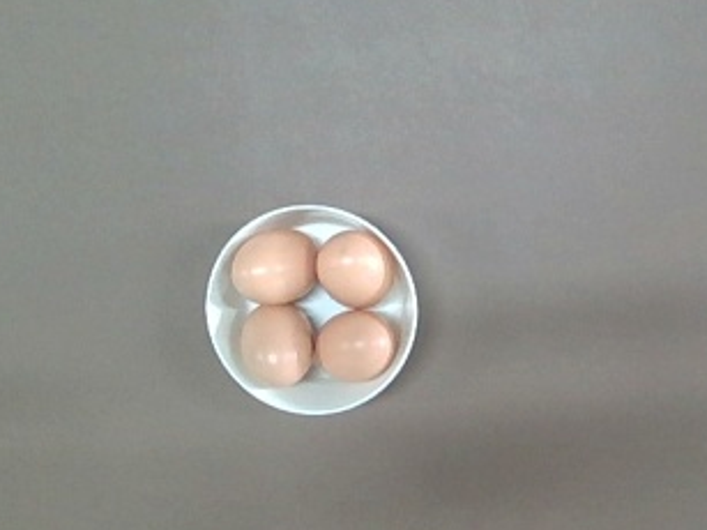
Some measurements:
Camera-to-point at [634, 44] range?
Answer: 51.2 cm
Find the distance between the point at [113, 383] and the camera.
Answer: 58.1 cm
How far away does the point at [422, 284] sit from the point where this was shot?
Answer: 54.5 cm
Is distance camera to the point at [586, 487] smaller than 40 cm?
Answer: Nope
